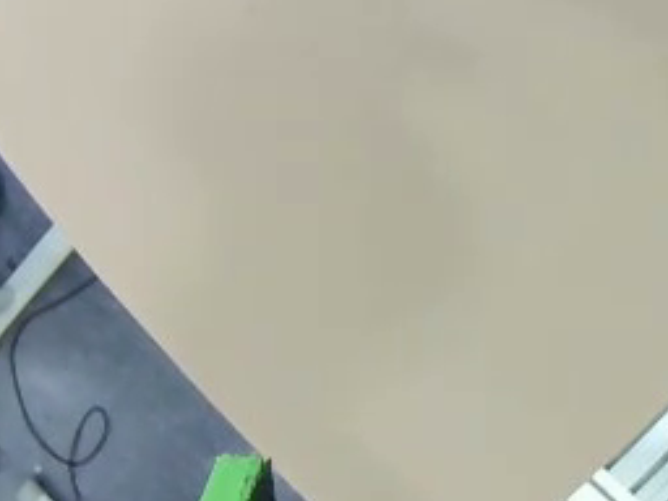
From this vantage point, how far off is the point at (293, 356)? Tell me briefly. Relative to the camera, the point at (293, 356) sits at a depth of 66.9 cm.
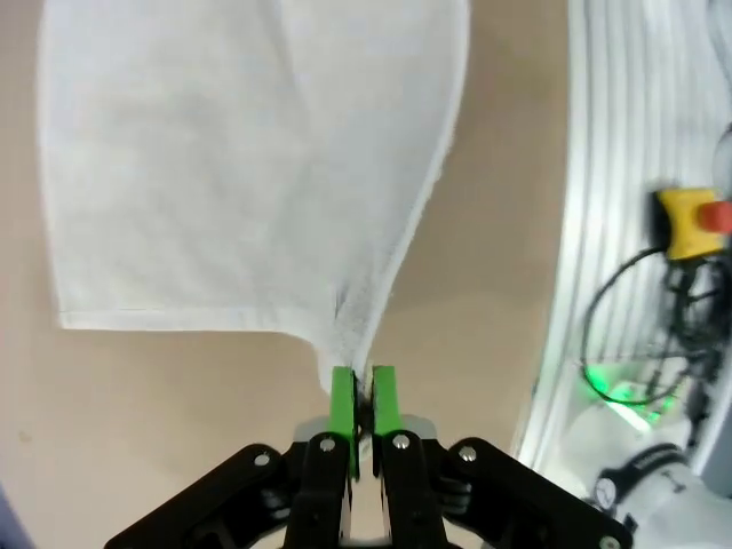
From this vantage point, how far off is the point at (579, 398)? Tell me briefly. Relative to the camera, the point at (579, 398) sits at a depth of 48.1 cm.
